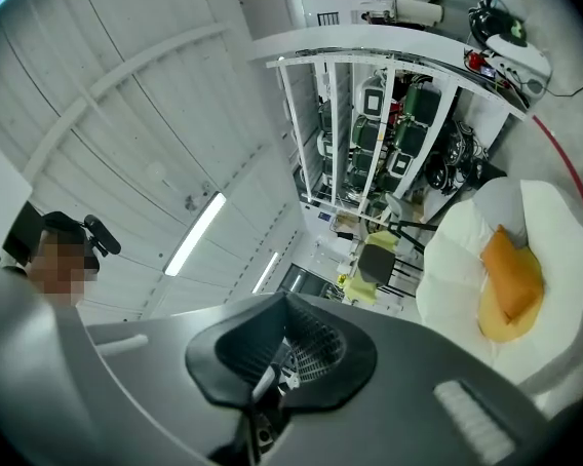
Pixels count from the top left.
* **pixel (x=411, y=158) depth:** 1.2 m
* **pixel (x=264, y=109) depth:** 1.8 m
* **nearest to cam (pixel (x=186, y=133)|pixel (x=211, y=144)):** pixel (x=186, y=133)
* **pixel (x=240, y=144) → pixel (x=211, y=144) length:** 0.5 m
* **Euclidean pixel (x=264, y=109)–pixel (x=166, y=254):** 2.5 m
